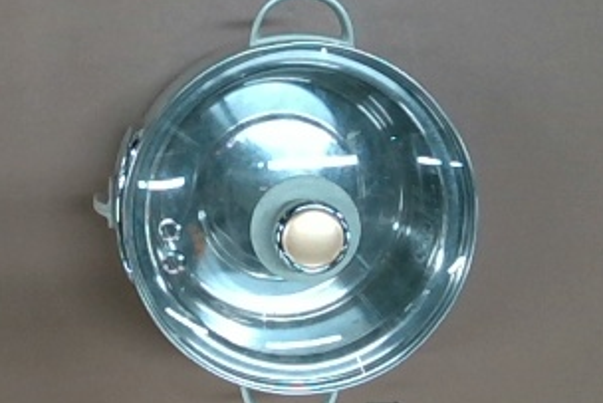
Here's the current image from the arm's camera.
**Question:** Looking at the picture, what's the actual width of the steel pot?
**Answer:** 24.0 centimetres

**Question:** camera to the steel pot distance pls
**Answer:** 46.7 centimetres

